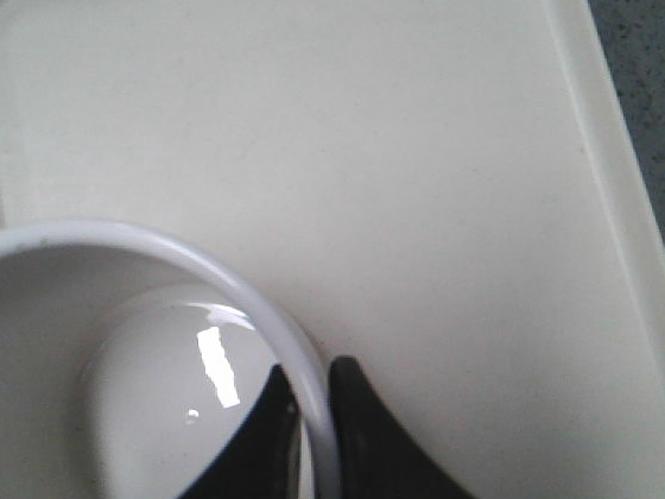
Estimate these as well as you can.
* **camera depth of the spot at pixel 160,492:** 16 cm
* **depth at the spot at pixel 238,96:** 20 cm
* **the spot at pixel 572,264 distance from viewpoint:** 21 cm
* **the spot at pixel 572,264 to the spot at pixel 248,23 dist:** 14 cm
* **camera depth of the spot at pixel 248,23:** 21 cm
